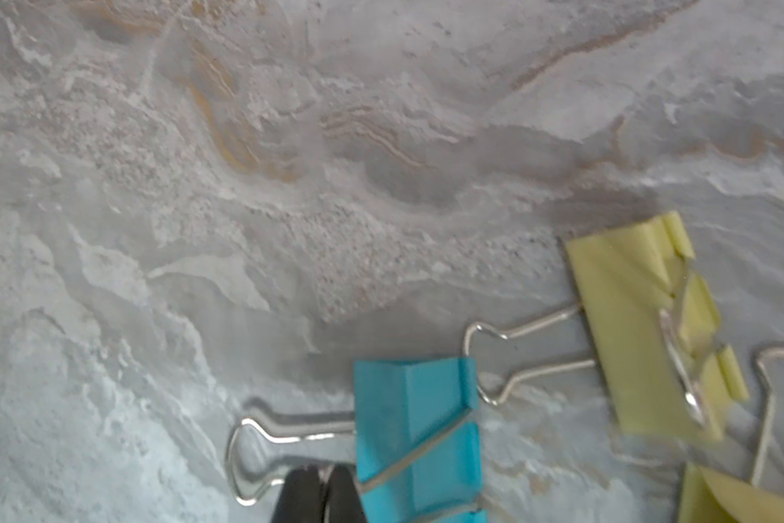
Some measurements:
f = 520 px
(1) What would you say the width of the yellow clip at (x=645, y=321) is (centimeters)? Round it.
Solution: 3 cm
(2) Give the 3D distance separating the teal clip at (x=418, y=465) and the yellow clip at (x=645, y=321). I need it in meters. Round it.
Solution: 0.07 m
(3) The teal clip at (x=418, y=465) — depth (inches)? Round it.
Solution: 5 in
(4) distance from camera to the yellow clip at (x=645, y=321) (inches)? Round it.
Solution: 5 in
